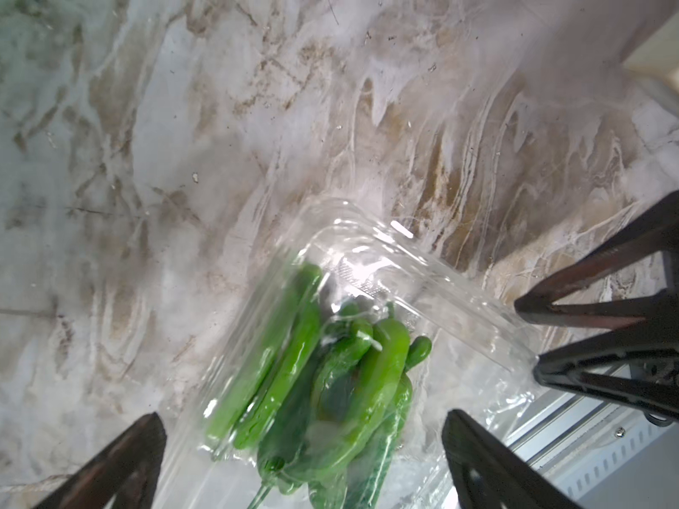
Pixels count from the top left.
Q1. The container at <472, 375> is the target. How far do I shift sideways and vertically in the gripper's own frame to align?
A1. Right: 0.122 m, down: 0.075 m.

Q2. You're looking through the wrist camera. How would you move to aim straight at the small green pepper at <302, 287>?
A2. Left: 0.002 m, up: 0.005 m.

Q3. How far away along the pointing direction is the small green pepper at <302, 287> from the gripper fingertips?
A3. Approx. 0.074 m.

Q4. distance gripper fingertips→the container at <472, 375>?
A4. Approx. 0.169 m.

